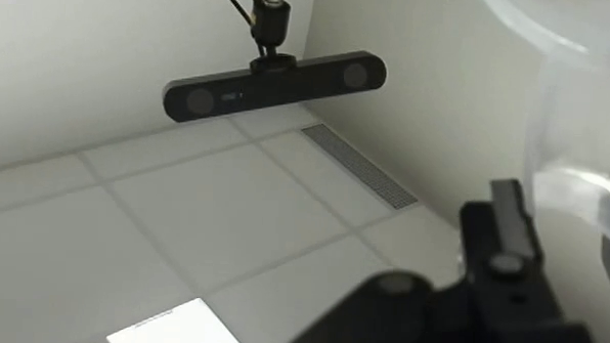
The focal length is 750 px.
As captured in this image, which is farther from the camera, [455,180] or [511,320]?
[455,180]

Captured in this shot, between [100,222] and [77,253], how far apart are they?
0.176 metres

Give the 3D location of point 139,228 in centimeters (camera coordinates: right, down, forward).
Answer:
(-63.6, 22.3, 310.5)

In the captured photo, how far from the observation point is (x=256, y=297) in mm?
2986

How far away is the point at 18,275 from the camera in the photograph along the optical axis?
2831 millimetres

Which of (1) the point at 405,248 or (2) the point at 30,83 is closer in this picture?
(2) the point at 30,83

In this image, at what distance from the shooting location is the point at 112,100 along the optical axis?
3.241m

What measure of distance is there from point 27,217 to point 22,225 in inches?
1.86

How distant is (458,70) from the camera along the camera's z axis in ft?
10.319

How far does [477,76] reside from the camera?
10.087ft

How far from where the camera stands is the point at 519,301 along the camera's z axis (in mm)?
114

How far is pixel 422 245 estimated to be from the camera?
3397mm

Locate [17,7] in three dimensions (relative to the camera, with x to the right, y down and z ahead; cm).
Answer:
(-96.2, -56.1, 272.6)

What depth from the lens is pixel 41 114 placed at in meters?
3.090

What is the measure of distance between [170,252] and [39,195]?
55.6cm

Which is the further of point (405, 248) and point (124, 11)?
point (405, 248)

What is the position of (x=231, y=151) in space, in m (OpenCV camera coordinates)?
(-0.329, -0.097, 3.576)

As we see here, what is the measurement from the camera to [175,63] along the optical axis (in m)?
3.296

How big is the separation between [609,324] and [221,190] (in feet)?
6.300

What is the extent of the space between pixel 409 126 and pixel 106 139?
1326 millimetres

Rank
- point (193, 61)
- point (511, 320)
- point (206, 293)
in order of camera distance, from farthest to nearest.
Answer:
point (193, 61) → point (206, 293) → point (511, 320)

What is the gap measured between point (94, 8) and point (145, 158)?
0.755 meters

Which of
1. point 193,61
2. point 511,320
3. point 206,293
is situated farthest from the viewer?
point 193,61
